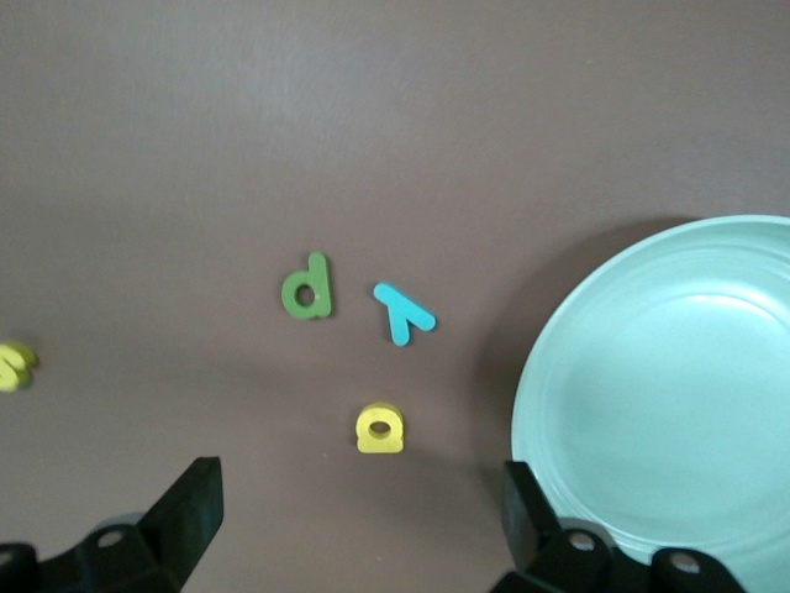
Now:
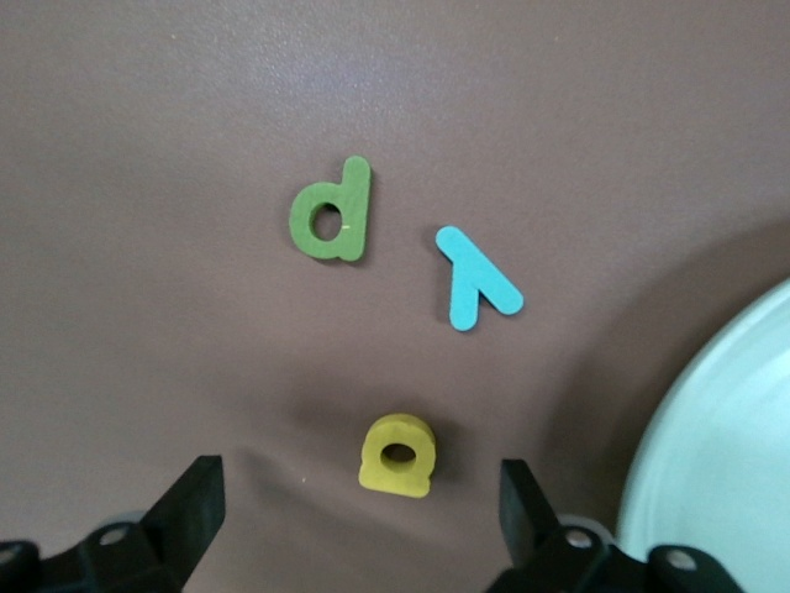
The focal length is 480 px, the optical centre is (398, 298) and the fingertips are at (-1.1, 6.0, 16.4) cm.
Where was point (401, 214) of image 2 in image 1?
[350, 280]
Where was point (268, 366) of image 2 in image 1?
[286, 387]
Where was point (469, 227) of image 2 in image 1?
[394, 281]
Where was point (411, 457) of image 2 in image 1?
[387, 428]
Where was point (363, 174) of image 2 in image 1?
[321, 263]
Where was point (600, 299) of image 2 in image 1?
[486, 308]
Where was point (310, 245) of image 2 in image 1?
[298, 312]
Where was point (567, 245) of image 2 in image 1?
[459, 279]
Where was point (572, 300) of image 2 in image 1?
[468, 312]
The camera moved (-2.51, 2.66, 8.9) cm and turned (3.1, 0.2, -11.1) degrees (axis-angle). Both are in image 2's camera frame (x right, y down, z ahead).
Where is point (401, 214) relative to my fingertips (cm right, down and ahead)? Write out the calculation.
Match in image 1: (350, 280)
Lens distortion: small
Corrected for the turn = (350, 280) rotated by (-3.1, -0.2, 11.1) degrees = (350, 297)
Parallax in y = 297 - 214 = 83 px
Pixels from centre = 297 - 298 = -1 px
Depth = (focal length * move down - pixels from centre * move ahead) / parallax = (480 * 2.66 - (-1) * 8.9) / 83 = (1276.8 - (-8.9)) / 83 = 1285.7 / 83 = 15.5 cm
Right of the camera = (x - centre x) * depth / focal length = (401 - 398) * 15.5 / 480 = 0.1 cm
Down from the camera = (y - centre y) * depth / focal length = (214 - 298) * 15.5 / 480 = -2.7 cm
From the fingertips = (right, down, depth) - fingertips = (0.1, -2.7, 15.5) - (-1.1, 6.0, 16.4) = (1.2, -8.7, -0.9) cm
Is that point where the fingertips would close? no
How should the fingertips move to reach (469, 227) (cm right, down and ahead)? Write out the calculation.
Match in image 1: (394, 281)
Lens distortion: small
Corrected for the turn = (394, 281) rotated by (-3.1, -0.2, 11.1) degrees = (393, 306)
Parallax in y = 306 - 227 = 79 px
Pixels from centre = 306 - 298 = 8 px
Depth = (focal length * move down - pixels from centre * move ahead) / parallax = (480 * 2.66 - 8 * 8.9) / 79 = (1276.8 - 71.2) / 79 = 1205.6 / 79 = 15.3 cm
Right of the camera = (x - centre x) * depth / focal length = (469 - 398) * 15.3 / 480 = 2.3 cm
Down from the camera = (y - centre y) * depth / focal length = (227 - 298) * 15.3 / 480 = -2.3 cm
From the fingertips = (right, down, depth) - fingertips = (2.3, -2.3, 15.3) - (-1.1, 6.0, 16.4) = (3.4, -8.3, -1.1) cm
Is that point where the fingertips would close? no
